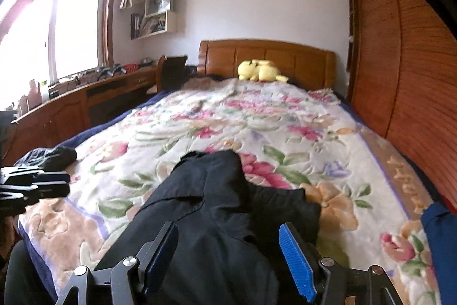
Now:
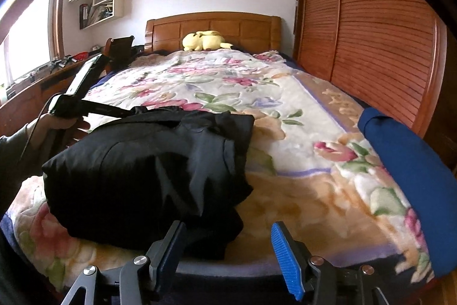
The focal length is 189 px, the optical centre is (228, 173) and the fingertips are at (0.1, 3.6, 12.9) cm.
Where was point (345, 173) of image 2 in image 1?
[403, 278]
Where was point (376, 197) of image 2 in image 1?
[420, 304]
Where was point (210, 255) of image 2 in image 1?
out of view
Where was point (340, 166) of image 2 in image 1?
[401, 268]
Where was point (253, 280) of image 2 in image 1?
out of view
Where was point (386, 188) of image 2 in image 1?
[429, 292]
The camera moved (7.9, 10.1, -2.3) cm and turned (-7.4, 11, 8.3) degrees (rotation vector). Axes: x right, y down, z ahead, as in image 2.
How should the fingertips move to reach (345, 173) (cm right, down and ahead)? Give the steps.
In image 1: (403, 278)
Lens distortion: too large to triangulate
Estimated depth ≈ 25.3 cm
Right of the camera ≈ 18.1 cm
Down from the camera ≈ 0.0 cm
Offset = (right, down, depth) - fingertips = (18.1, 0.0, 25.3) - (0.1, 3.6, 12.9) = (18.0, -3.6, 12.4) cm
Is that point where the fingertips would close? no
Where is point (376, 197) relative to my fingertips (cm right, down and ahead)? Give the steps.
In image 1: (420, 304)
Lens distortion: too large to triangulate
Estimated depth ≈ 19.7 cm
Right of the camera ≈ 20.2 cm
Down from the camera ≈ 3.2 cm
Offset = (right, down, depth) - fingertips = (20.2, 3.2, 19.7) - (0.1, 3.6, 12.9) = (20.1, -0.4, 6.8) cm
Is that point where the fingertips would close? no
